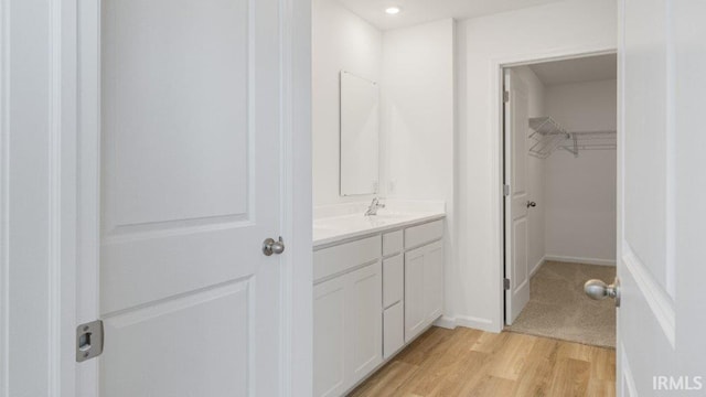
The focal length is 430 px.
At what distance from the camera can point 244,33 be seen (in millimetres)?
1342

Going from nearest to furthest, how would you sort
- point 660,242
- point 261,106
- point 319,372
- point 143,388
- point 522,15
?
point 660,242
point 143,388
point 261,106
point 319,372
point 522,15

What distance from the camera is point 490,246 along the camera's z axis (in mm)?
3412

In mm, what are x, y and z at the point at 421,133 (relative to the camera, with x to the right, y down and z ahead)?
(569, -532, 3578)

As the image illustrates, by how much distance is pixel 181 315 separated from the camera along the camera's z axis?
117cm

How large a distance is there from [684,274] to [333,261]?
5.79 feet

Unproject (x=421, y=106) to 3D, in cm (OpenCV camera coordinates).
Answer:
(57, -76, 356)

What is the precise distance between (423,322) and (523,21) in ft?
7.75

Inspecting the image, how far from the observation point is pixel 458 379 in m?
2.58

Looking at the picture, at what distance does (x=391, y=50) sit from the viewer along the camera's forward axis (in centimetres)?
370

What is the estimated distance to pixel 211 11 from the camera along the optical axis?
1239mm

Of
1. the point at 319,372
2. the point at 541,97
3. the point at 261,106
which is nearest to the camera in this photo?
the point at 261,106

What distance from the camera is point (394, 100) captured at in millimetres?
3697

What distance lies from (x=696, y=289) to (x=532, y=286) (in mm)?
4717

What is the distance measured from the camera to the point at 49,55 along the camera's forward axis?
787 millimetres

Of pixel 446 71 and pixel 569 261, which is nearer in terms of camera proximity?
pixel 446 71

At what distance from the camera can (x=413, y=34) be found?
3594 mm

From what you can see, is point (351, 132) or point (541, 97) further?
point (541, 97)

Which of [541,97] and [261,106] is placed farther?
[541,97]

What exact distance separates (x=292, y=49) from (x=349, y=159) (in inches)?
70.5

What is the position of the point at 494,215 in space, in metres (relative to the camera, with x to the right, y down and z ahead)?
(1.11, 0.13, 3.39)

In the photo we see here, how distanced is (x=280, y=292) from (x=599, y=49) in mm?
2840

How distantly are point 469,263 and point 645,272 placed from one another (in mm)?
2944
